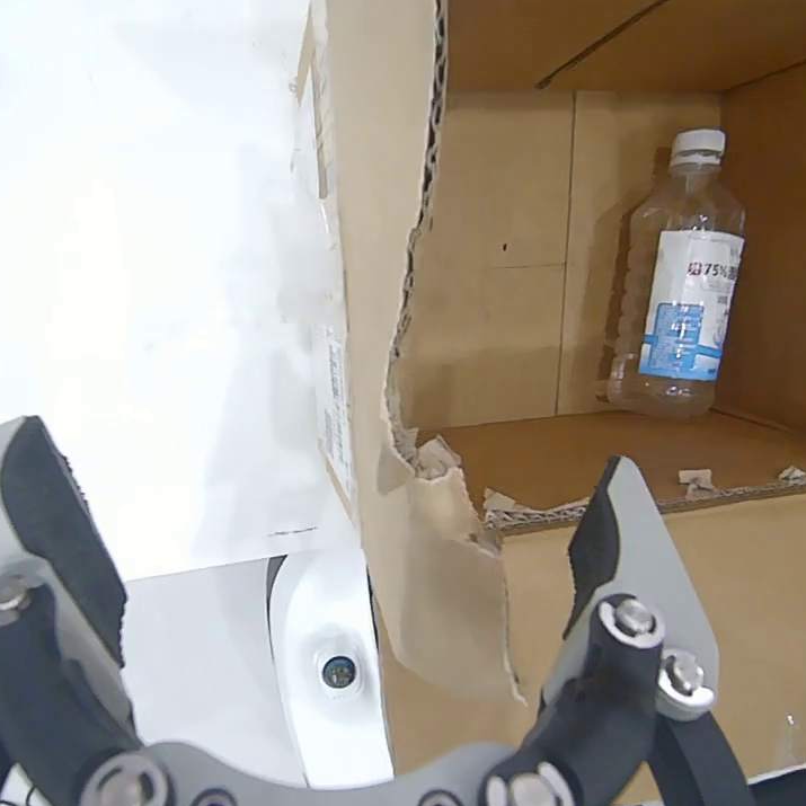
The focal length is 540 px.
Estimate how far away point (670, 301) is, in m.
0.332
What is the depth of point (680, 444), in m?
0.331
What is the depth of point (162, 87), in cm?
31.7
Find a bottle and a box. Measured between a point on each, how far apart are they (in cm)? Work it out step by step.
Bottle: pixel (684, 251), depth ≈ 32.3 cm
Box: pixel (524, 16), depth ≈ 23.7 cm
Offset across the image ≈ 15.1 cm
Depth offset = 32.3 − 23.7 = 8.6 cm
Distance = √(offset across the image² + depth offset²) = √(15.1² + 8.6²) = 17.4 cm
